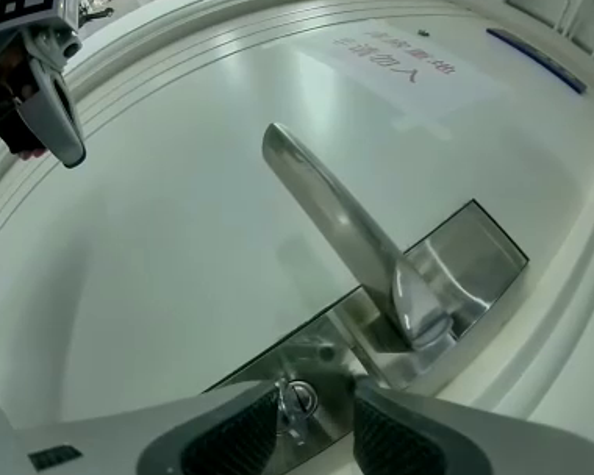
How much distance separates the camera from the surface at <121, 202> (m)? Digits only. 0.227
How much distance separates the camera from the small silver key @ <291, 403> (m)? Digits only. 0.119
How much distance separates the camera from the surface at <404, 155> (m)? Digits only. 0.208
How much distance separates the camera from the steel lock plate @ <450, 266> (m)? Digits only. 0.149
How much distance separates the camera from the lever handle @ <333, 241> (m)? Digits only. 0.106
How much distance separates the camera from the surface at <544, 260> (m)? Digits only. 0.141
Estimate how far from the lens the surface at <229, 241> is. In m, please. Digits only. 0.185
